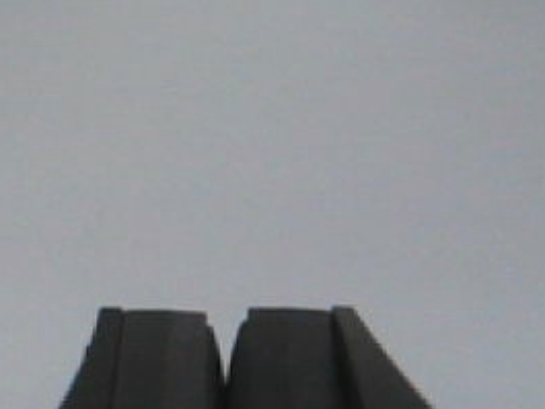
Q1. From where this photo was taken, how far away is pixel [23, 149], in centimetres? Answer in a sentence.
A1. The estimated depth of pixel [23, 149] from the camera is 176 cm.

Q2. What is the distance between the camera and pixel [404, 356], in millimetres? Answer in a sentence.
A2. Pixel [404, 356] has a depth from the camera of 1375 mm.

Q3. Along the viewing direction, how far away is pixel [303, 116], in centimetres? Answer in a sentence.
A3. Measured from the camera, pixel [303, 116] is 189 cm away.

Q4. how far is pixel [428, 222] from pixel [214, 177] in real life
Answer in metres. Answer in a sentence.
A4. The distance separating pixel [214, 177] and pixel [428, 222] is roughly 0.36 m.

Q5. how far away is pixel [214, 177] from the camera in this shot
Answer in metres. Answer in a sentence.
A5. From the lens, pixel [214, 177] is about 1.71 m away.

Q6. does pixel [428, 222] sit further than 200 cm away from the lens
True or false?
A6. false

